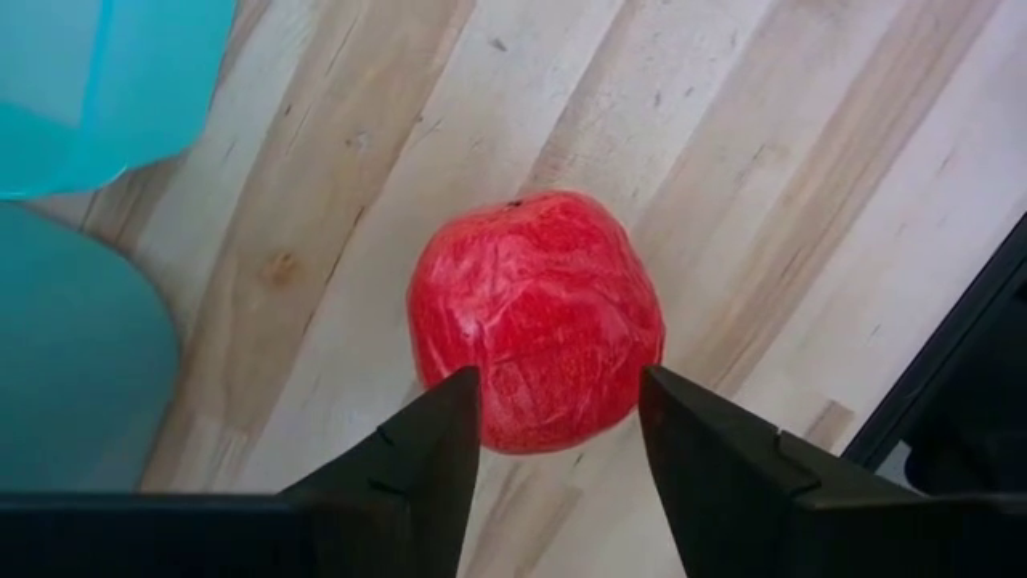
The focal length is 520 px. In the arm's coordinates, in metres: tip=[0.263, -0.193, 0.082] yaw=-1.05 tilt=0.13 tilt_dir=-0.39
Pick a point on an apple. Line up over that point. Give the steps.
Apple: pixel (535, 321)
Going straight down, the gripper lands at: (550, 348)
Gap right in the image: about -0.004 m
Gap up in the image: about 0.007 m
Image right, in the arm's axes = (cos(yaw), sin(yaw)) = (cos(-1.05), sin(-1.05)) = (0.498, -0.867)
Image up, in the arm's axes = (-sin(yaw), cos(yaw)) = (0.867, 0.498)
Move = gap right * image right + gap up * image up = -0.004 * (0.498, -0.867) + 0.007 * (0.867, 0.498) = (0.004, 0.007) m
New position = tip + move = (0.263, -0.193) + (0.004, 0.007) = (0.267, -0.186) m
Distance to move = sqrt(0.004^2 + 0.007^2) = 0.008 m
Lined up before moving (within 0.02 m)? 0.008 < 0.02, so yes
